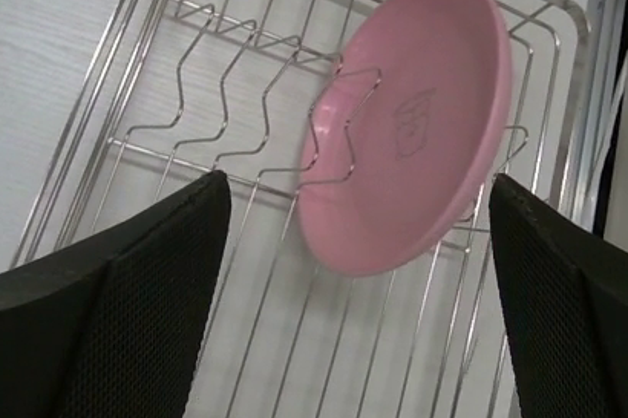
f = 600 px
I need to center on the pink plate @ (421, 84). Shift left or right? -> right
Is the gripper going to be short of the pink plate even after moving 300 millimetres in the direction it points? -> no
